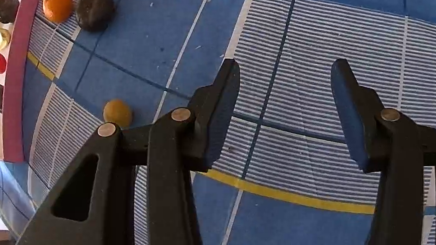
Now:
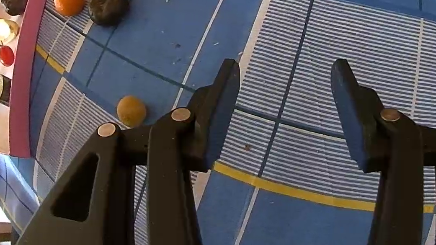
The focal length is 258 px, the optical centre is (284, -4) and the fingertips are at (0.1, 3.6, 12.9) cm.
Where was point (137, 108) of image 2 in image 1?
[124, 112]
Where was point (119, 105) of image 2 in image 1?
[106, 110]
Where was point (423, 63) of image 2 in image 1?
[408, 62]
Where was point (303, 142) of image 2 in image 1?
[286, 144]
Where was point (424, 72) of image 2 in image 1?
[409, 71]
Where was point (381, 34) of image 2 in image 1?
[365, 34]
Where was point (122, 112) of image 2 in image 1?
[108, 116]
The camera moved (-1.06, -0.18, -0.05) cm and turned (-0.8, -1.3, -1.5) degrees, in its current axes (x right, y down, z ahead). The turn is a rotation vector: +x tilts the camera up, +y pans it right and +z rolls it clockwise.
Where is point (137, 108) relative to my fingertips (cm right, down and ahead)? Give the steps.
Match in image 1: (124, 112)
Lens distortion: too large to triangulate
Depth by eye ≈ 15.4 cm
Right of the camera ≈ -10.8 cm
Down from the camera ≈ 8.2 cm
Offset = (right, down, depth) - fingertips = (-10.8, 8.2, 15.4) - (0.1, 3.6, 12.9) = (-10.9, 4.6, 2.5) cm
Would closing now pinch that exact spot? no
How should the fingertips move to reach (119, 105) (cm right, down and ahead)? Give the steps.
Match in image 1: (106, 110)
Lens distortion: too large to triangulate
Depth by eye ≈ 15.1 cm
Right of the camera ≈ -12.3 cm
Down from the camera ≈ 8.1 cm
Offset = (right, down, depth) - fingertips = (-12.3, 8.1, 15.1) - (0.1, 3.6, 12.9) = (-12.4, 4.5, 2.2) cm
Would closing now pinch that exact spot? no
